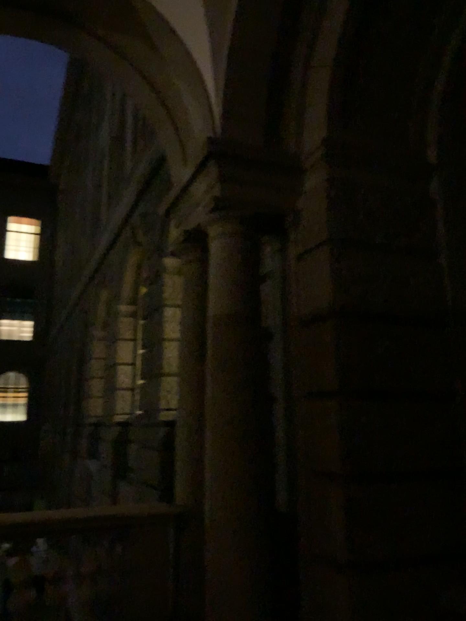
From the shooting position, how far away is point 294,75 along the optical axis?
3.97m

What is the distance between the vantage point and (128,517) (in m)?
3.63

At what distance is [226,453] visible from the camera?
10.9 feet

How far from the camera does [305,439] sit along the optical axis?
11.6ft

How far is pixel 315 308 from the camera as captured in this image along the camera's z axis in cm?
357

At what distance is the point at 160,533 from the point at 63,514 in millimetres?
712

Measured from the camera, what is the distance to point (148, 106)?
15.4 feet

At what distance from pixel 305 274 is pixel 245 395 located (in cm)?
96

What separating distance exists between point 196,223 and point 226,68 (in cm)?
116

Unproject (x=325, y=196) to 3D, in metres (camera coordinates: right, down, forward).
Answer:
(0.65, -0.75, 3.61)

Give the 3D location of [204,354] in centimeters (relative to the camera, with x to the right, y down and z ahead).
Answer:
(-22, 39, 403)

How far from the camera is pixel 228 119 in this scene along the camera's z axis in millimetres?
3787

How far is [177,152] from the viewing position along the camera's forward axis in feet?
14.7

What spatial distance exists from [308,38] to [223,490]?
10.8ft

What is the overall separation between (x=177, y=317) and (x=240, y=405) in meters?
1.20

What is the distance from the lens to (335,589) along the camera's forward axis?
3.08 meters

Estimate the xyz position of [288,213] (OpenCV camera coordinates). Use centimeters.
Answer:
(43, -68, 391)
